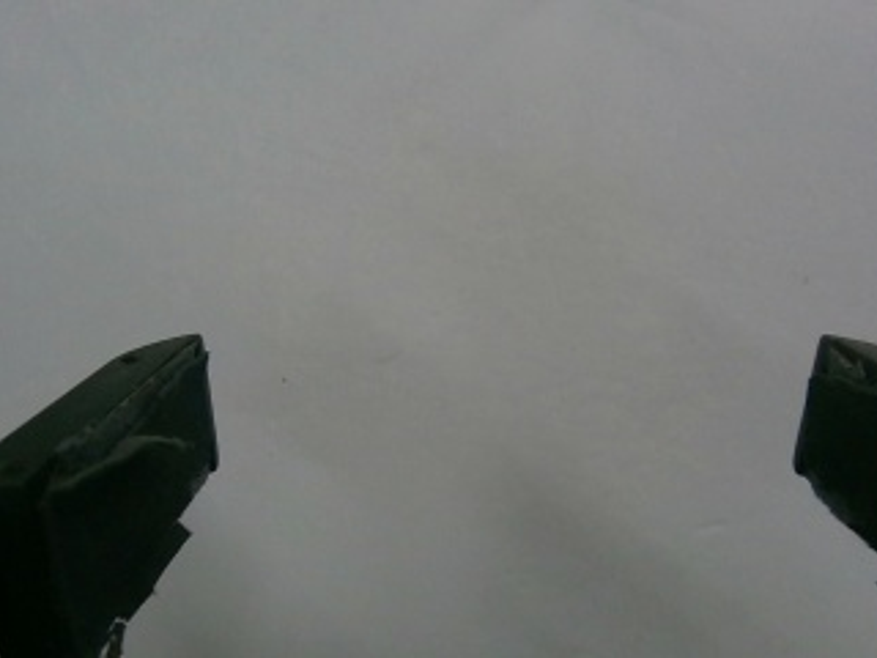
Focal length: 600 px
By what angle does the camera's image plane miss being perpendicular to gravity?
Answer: 26 deg
